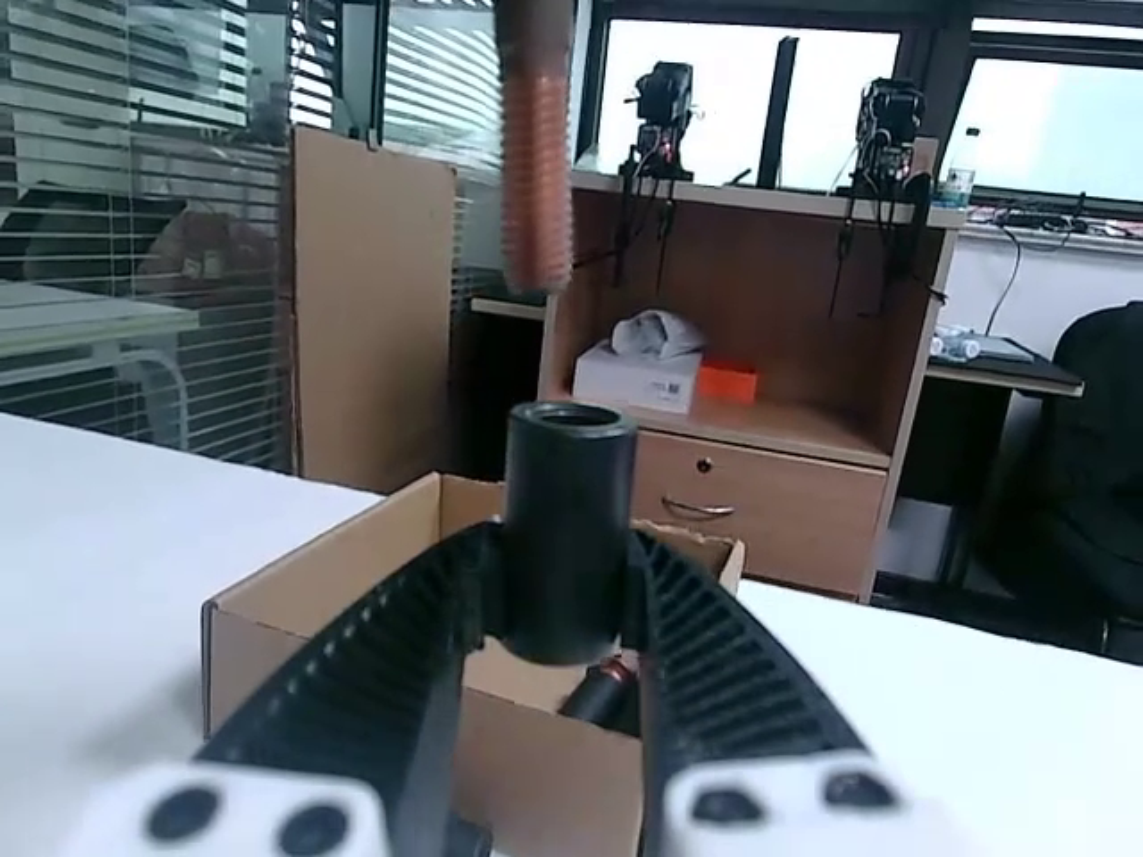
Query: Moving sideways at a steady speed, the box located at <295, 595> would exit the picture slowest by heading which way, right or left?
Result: Right.
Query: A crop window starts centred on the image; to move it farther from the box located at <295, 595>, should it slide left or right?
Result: Right.
